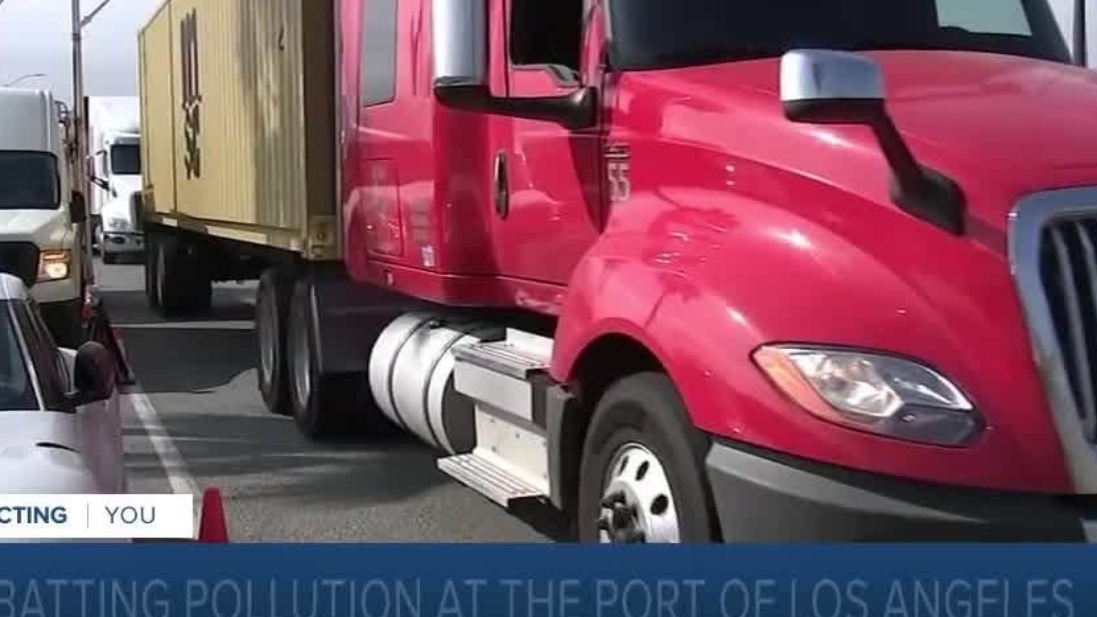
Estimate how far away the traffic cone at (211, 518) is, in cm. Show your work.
Edge pixels: (213, 486), (212, 543)
Physical size ≈ 18.5 cm
Apparent size = √((213 − 212)² + (543 − 486)²) = 57 px
Focal length ≈ 1410 px
Depth = focal length × physical size ÷ apparent size = 1410 × 18.5 ÷ 57 = 457.6 cm
